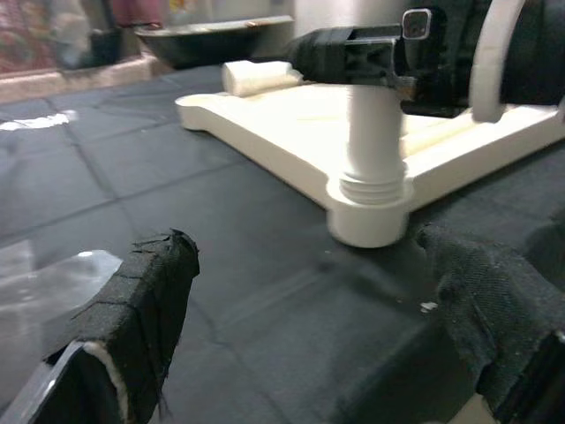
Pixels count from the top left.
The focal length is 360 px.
Question: quick q: the point at (371, 38) under 7 cm from the cam? Reply YES or NO.
Answer: NO

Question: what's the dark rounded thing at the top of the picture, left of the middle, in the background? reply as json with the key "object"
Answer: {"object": "dark bowl"}

Question: Is the point near (371, 213) less than 9 cm out from the lens? Reply YES or NO.
Answer: NO

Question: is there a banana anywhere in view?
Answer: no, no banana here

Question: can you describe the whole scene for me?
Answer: a white frame with an upright post at its corner sits on a dark, tiled-looking surface, and a black gripper-like device reaches in from the upper right by the post. two dark, fabric-covered gripper fingers show at the lower left and right, with some clear plastic by the left one. the background is blurry, with a dark bowl near the top.

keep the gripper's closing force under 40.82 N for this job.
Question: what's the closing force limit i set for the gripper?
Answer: the closing force has to stay under 40.82 N.

